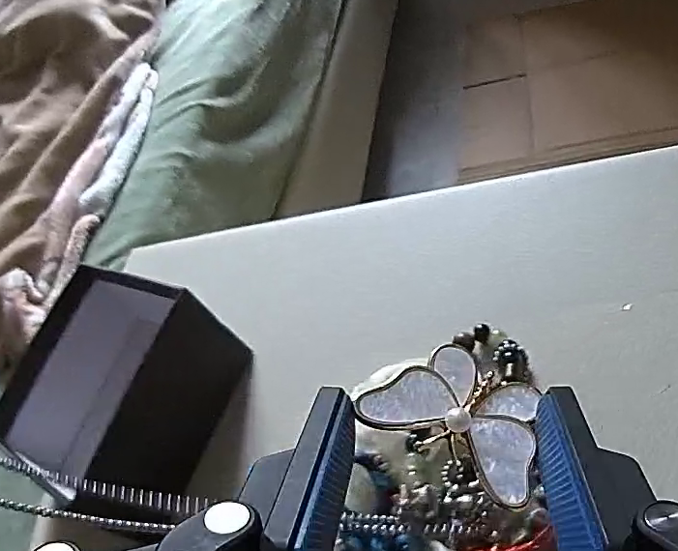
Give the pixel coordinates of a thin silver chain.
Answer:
[78,515]

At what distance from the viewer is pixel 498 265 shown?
0.26 metres

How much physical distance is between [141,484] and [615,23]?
112.1cm

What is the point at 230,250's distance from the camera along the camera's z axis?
0.36 metres

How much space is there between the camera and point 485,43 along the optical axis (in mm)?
1126

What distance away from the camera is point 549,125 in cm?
91.3

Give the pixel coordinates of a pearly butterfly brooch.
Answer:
(472, 422)

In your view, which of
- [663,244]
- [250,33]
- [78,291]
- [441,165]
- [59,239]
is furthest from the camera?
[441,165]

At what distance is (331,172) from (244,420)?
53.1cm

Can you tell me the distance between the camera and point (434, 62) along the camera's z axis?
1165 mm

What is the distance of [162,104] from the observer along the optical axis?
0.56 m

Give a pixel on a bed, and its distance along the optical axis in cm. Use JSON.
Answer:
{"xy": [240, 55], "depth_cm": 61.1}

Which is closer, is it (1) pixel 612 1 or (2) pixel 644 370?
(2) pixel 644 370

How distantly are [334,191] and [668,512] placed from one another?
2.330 ft

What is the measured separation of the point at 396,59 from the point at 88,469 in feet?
3.84

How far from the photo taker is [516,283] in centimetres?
25.0

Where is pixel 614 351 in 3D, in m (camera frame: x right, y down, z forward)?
(0.104, 0.030, 0.209)

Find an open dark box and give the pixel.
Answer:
(124, 393)

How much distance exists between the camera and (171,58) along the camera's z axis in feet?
2.06

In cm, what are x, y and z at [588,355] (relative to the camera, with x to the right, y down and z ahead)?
(9.5, 3.2, 21.4)

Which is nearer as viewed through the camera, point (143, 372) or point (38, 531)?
point (143, 372)
